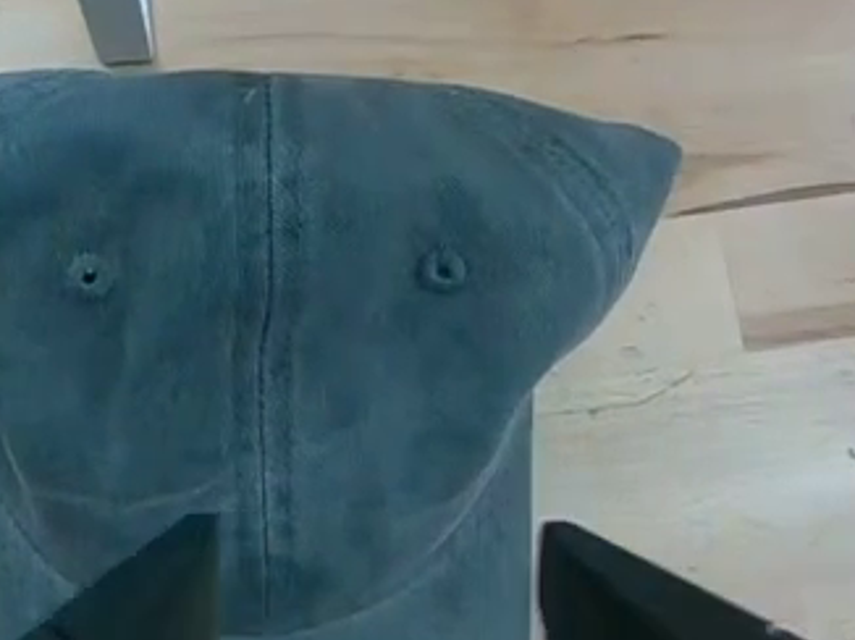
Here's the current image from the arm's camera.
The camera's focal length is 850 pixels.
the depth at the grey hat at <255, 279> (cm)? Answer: 14.4 centimetres
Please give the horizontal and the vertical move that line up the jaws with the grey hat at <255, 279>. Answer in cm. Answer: 2.0 centimetres left, 2.7 centimetres up
